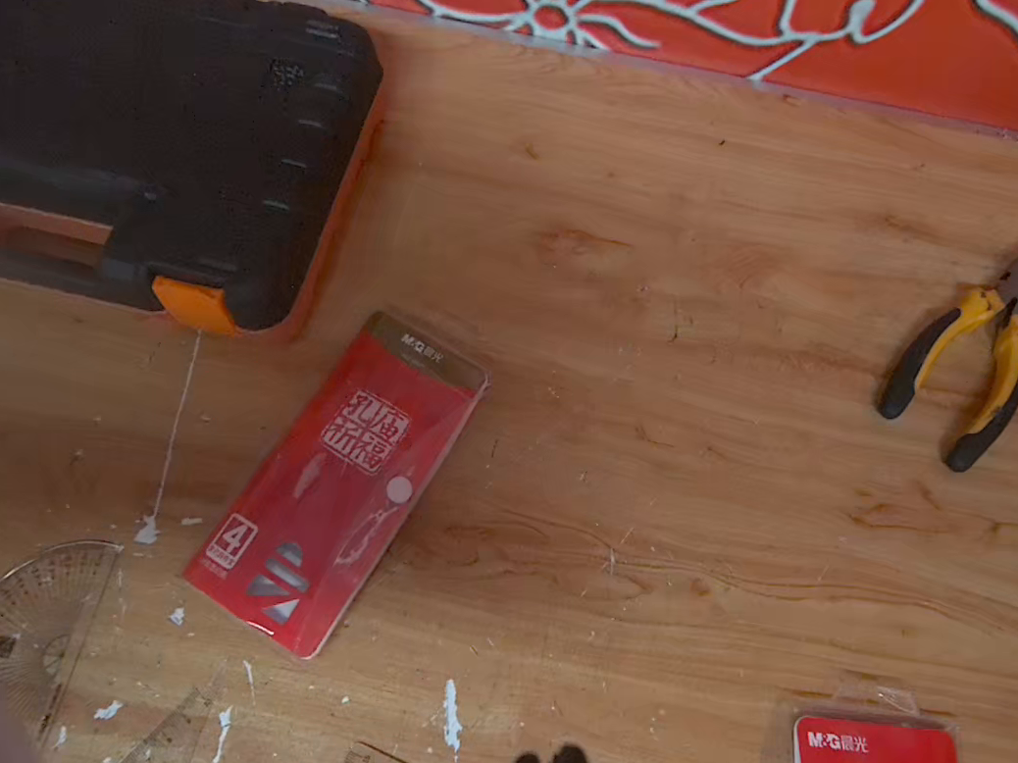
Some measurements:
From this photo, how wide is the ruler set pouch near column 307, row 530? (in inches) A rough figure will do. Number only.

3

